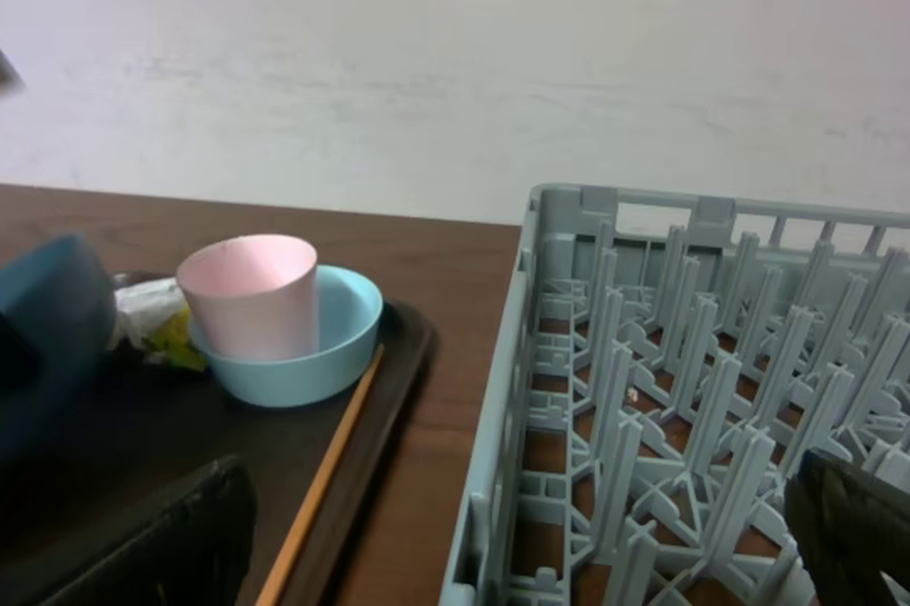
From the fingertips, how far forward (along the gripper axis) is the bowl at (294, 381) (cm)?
20.4
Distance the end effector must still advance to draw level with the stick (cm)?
14.1
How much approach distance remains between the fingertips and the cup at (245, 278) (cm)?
24.7
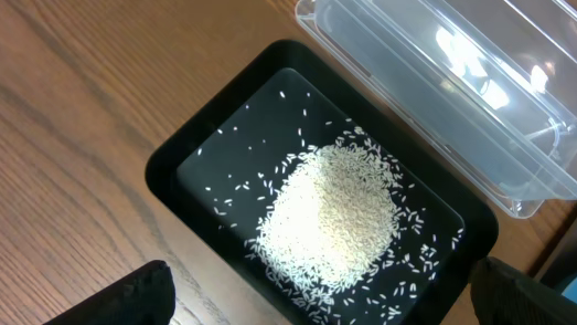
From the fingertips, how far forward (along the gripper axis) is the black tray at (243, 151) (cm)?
23.8
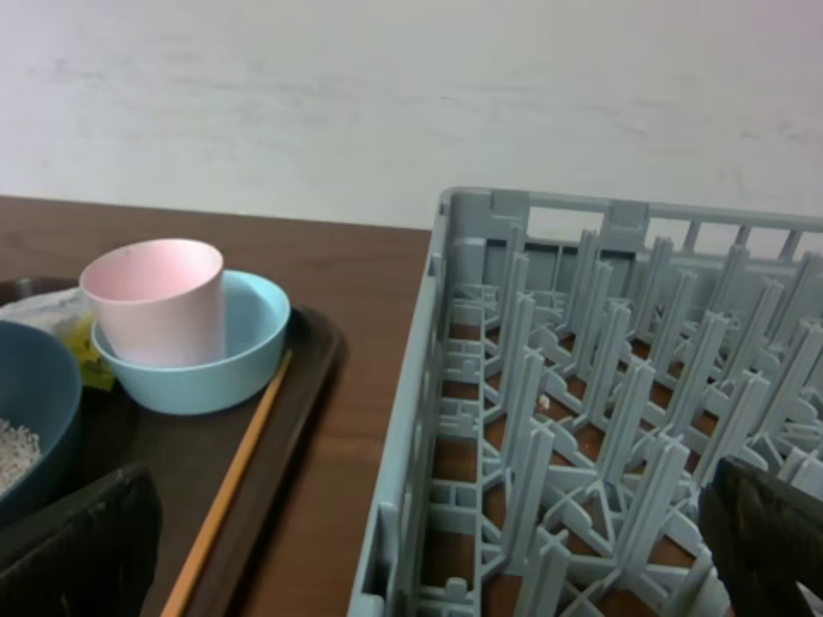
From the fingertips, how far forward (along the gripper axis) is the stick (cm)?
13.6
